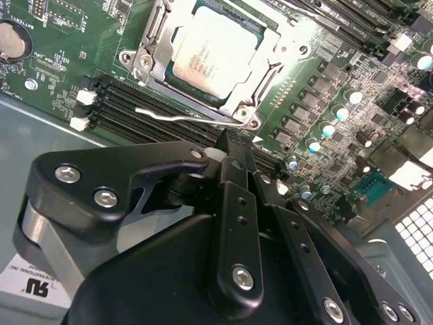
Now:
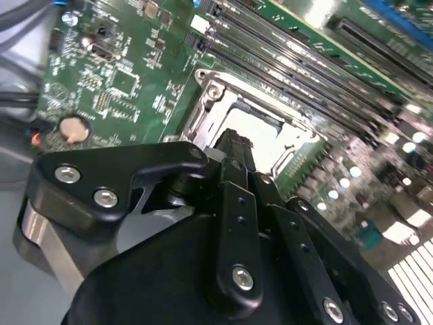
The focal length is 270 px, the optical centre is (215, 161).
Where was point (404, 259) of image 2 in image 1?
[415, 210]
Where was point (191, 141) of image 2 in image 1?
[151, 54]
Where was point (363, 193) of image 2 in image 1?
[366, 131]
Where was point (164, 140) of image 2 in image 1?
[120, 58]
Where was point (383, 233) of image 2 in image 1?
[390, 178]
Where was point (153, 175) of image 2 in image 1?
on the gripper
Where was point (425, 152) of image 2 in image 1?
out of view
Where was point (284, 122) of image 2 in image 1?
[266, 27]
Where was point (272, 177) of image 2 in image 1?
[255, 107]
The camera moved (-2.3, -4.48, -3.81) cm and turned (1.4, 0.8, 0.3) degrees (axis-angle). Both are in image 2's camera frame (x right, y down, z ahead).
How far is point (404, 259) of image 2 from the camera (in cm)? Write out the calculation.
In image 1: (415, 210)
Lens distortion: small
Corrected for the turn = (415, 210) rotated by (-1.4, -0.8, -0.3) degrees = (410, 215)
Disparity in y = 215 - 259 = -44 px
Pixels from centre = 215 - 161 = 54 px
Depth = (focal length · move down - pixels from centre · move ahead) / disparity = (270 · (-4.48) - 54 · (-3.81)) / (-44) = (-1209.6 - (-205.74)) / (-44) = -1003.86 / (-44) = 22.8 cm
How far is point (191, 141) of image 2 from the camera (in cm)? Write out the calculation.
In image 1: (151, 54)
Lens distortion: small
Corrected for the turn = (151, 54) rotated by (-1.4, -0.8, -0.3) degrees = (147, 62)
Disparity in y = 62 - 141 = -79 px
Pixels from centre = 62 - 161 = -99 px
Depth = (focal length · move down - pixels from centre · move ahead) / disparity = (270 · (-4.48) - (-99) · (-3.81)) / (-79) = (-1209.6 - 377.19) / (-79) = -1586.79 / (-79) = 20.1 cm
